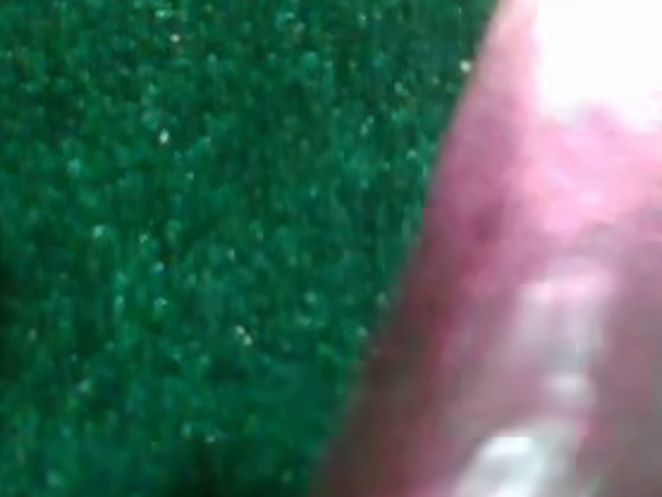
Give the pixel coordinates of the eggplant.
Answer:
[615, 321]

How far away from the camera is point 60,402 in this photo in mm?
150

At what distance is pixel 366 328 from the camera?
0.501ft

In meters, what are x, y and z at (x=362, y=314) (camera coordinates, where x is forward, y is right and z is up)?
(0.153, 0.003, -0.007)

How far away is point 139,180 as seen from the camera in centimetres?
15.0

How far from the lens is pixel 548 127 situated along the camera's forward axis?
0.445 feet

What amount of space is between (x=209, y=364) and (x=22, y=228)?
0.023m

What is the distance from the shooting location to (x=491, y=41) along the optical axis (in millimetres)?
145

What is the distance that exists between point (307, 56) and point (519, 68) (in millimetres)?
24

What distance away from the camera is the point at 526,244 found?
0.134 meters

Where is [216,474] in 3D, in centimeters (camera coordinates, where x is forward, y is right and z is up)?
(15.2, -1.2, -2.3)

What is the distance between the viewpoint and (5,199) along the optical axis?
14.8cm

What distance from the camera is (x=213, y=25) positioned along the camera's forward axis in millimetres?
150

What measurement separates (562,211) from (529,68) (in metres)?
0.015
